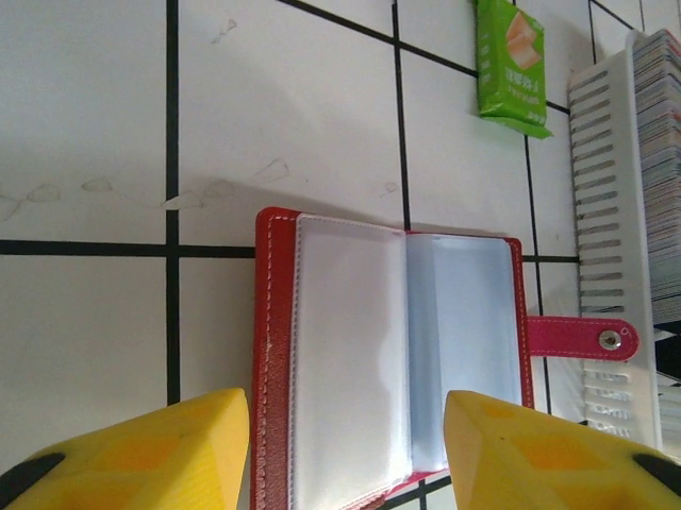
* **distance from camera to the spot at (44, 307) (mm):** 111
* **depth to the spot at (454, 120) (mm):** 212
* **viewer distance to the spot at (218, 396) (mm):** 85
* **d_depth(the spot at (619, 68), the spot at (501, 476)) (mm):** 185
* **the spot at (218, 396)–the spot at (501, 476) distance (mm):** 54
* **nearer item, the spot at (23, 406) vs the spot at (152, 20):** spot at (23, 406)
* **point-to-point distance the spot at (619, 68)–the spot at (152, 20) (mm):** 256
